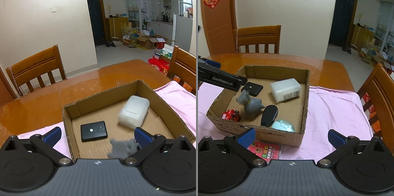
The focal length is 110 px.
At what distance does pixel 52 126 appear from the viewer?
1.097 ft

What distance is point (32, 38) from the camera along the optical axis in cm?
139.5

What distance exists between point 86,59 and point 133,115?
1948mm

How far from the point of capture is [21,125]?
34.7 cm

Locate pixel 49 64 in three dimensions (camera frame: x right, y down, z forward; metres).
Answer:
(-0.315, -0.218, 0.662)

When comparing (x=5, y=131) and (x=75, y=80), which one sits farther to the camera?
(x=75, y=80)

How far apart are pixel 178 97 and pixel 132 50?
270.0 centimetres

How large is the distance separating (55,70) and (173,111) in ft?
6.685

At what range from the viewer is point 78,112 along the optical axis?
12.71 inches

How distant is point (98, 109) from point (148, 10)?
189.93 inches

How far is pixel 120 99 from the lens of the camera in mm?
357

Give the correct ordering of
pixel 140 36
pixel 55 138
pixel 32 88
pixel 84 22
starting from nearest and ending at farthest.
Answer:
pixel 55 138 → pixel 32 88 → pixel 84 22 → pixel 140 36

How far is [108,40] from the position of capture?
3427 mm

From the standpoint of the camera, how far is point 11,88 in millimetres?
1670

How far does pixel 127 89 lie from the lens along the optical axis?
341mm

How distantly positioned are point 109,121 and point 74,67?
1.898m

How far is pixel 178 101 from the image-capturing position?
330 millimetres

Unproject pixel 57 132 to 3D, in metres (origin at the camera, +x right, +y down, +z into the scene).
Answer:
(-0.047, 0.039, 0.119)

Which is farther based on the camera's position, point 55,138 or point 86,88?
point 86,88

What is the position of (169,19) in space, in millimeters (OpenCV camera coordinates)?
(2779, -3115, 2895)

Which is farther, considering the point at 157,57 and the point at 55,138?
the point at 157,57

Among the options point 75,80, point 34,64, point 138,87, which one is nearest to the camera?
point 138,87

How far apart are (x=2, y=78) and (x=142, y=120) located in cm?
219.9
